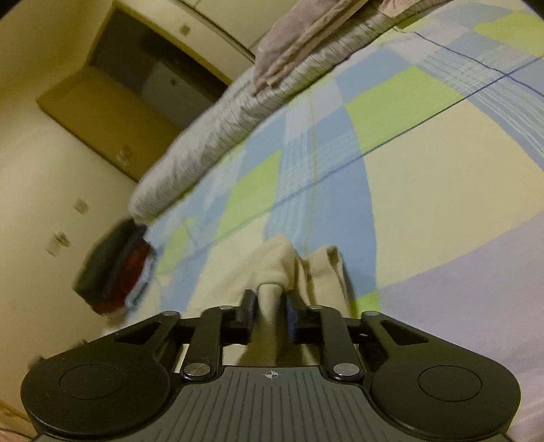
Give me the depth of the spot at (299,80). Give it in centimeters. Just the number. 56.0
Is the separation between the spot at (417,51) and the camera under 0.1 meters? No
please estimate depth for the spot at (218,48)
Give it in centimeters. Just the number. 157.9
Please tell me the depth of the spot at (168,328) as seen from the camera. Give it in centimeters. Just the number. 8.0
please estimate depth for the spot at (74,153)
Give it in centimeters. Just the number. 153.6
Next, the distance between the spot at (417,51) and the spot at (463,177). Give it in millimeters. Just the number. 324
